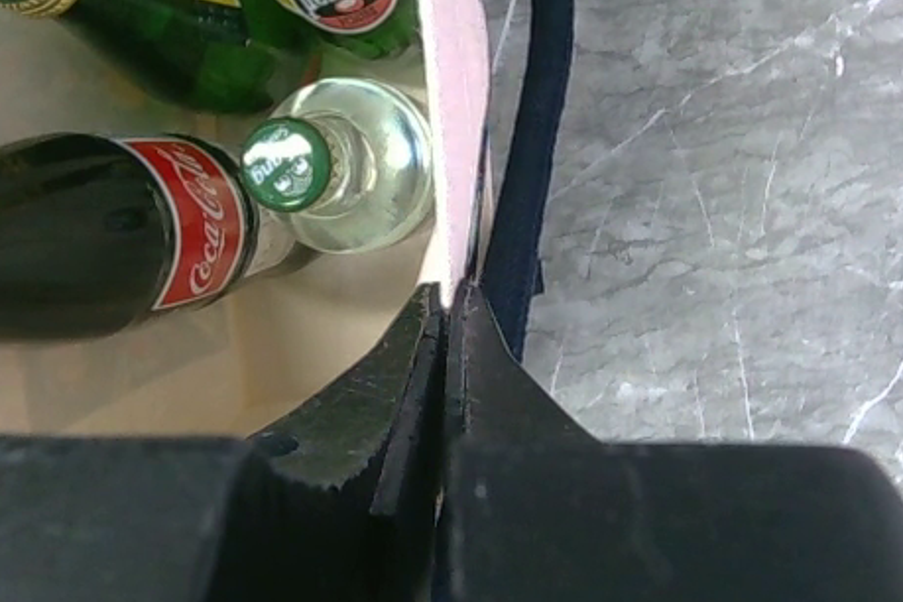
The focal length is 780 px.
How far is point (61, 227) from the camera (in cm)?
19.4
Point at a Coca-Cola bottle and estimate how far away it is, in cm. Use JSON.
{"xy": [61, 237], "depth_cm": 19.4}
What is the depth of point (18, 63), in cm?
26.5
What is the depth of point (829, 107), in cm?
36.1
